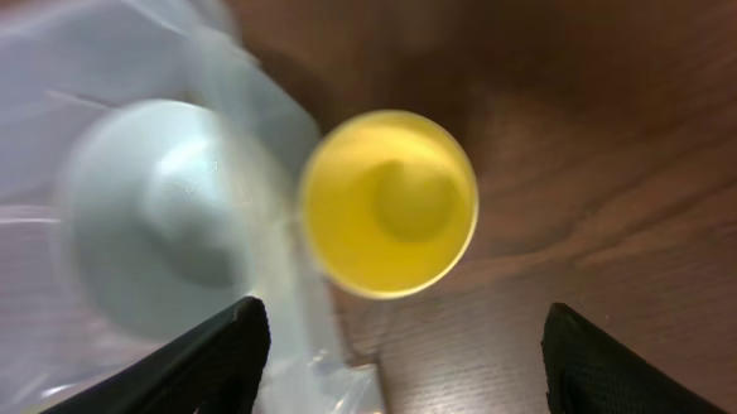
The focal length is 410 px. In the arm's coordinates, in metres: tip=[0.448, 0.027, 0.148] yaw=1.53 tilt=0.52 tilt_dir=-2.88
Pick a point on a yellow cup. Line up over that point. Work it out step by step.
Yellow cup: pixel (391, 200)
Where the gripper would land: (430, 284)
Offset right in the image ≈ -0.031 m
Offset up in the image ≈ 0.036 m
Image right, in the arm's axes = (cos(yaw), sin(yaw)) = (cos(1.53), sin(1.53)) = (0.041, 0.999)
Image up, in the arm's axes = (-sin(yaw), cos(yaw)) = (-0.999, 0.041)
Move = offset right × image right + offset up × image up = -0.031 × (0.041, 0.999) + 0.036 × (-0.999, 0.041) = (-0.037, -0.029) m
Goal = tip + move = (0.448, 0.027) + (-0.037, -0.029) = (0.411, -0.002) m
Distance to move = √((-0.037)² + (-0.029)²) = 0.047 m
Lined up before the move (within 0.02 m)? 0.047 ≥ 0.02, so no
